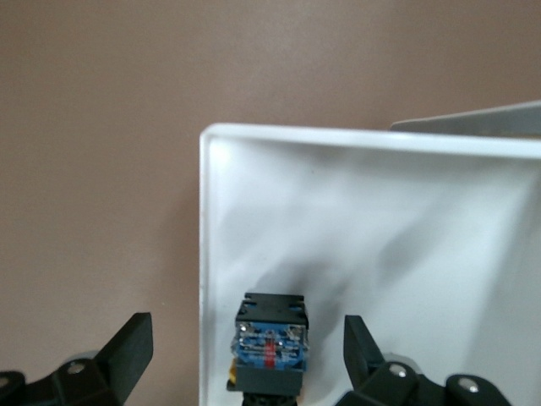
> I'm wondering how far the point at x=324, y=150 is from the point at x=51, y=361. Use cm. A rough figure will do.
approximately 51 cm
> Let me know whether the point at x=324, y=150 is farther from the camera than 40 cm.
no
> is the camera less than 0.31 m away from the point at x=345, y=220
yes
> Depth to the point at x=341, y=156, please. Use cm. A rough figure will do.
approximately 16 cm
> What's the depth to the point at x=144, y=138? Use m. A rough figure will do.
approximately 0.37 m
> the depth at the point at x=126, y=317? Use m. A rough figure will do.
approximately 0.43 m
